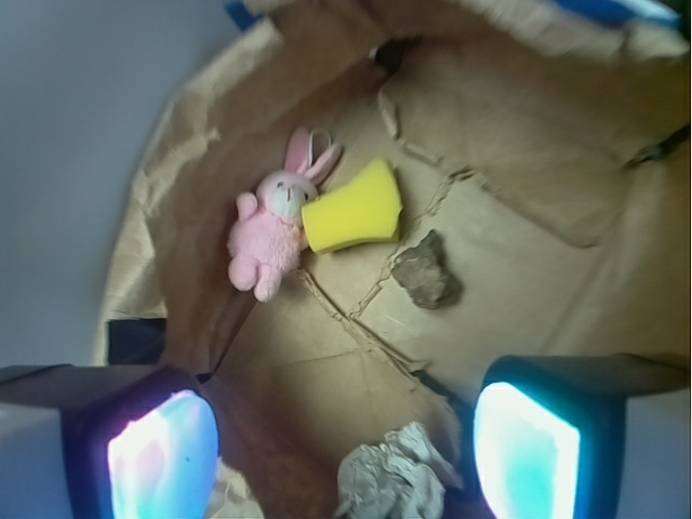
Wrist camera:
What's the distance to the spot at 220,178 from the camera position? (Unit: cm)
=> ~19.8 centimetres
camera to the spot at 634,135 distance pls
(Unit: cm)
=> ~15.2 centimetres
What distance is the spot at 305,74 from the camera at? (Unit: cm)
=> ~17.5 centimetres
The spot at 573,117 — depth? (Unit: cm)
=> ~17.9 centimetres
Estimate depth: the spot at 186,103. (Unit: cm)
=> ~15.3 centimetres
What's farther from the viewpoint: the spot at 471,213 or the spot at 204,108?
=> the spot at 471,213
